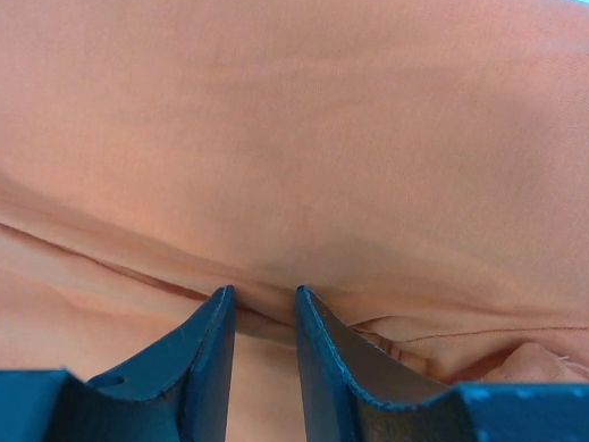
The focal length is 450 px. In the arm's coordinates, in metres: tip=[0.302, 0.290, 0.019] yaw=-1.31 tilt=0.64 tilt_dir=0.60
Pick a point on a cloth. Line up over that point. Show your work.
Cloth: at (128, 141)
Spot straight below the gripper: (266, 294)
Offset right in the picture ≈ -0.046 m
Offset up in the picture ≈ 0.051 m
Picture right, in the arm's axes = (cos(yaw), sin(yaw)) = (cos(-1.31), sin(-1.31)) = (0.258, -0.966)
Picture up, in the arm's axes = (-sin(yaw), cos(yaw)) = (0.966, 0.258)
Move = offset right * picture right + offset up * picture up = -0.046 * (0.258, -0.966) + 0.051 * (0.966, 0.258) = (0.037, 0.058) m
New position = tip + move = (0.302, 0.290) + (0.037, 0.058) = (0.339, 0.348) m
Distance to move = sqrt(0.037^2 + 0.058^2) = 0.069 m
Lined up before moving (within 0.02 m)? 0.069 >= 0.02, so no
